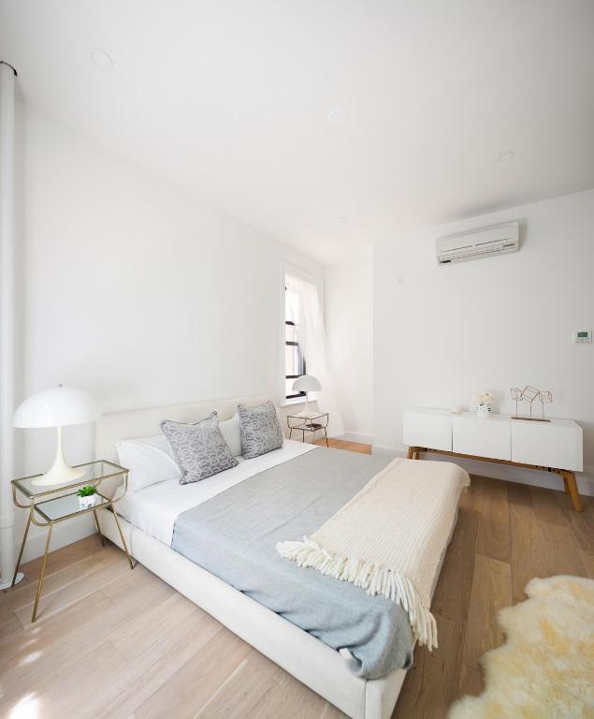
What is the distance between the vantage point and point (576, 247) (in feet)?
9.82

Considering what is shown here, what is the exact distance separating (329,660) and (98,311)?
244 centimetres

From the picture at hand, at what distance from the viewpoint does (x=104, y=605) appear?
1646mm

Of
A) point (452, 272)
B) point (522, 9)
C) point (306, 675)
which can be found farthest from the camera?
point (452, 272)

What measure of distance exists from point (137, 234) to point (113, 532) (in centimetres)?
224

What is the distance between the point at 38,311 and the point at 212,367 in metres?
1.49

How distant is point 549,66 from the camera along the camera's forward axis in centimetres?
170

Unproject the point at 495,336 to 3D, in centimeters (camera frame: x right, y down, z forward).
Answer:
(215, -25, 336)

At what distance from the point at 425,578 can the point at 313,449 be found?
5.86 ft

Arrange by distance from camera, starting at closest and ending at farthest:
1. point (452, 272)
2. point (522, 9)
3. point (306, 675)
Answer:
point (306, 675) → point (522, 9) → point (452, 272)

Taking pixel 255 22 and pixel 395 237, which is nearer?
pixel 255 22

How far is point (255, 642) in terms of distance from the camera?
1.32 meters

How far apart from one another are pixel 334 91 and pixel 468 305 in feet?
8.48

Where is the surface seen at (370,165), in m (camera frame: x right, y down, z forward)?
(0.60, -1.59, 2.54)

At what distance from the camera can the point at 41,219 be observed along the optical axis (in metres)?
2.04

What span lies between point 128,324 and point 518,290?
3.76 m

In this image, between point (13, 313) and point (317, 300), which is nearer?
point (13, 313)

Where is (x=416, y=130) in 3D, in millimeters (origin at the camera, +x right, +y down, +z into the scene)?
(831, -1587, 2156)

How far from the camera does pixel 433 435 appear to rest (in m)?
3.29

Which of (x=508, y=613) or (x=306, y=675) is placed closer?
(x=306, y=675)

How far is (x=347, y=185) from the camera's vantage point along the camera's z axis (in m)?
2.83

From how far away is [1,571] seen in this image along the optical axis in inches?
69.8

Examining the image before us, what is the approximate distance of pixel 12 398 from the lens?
1810 millimetres
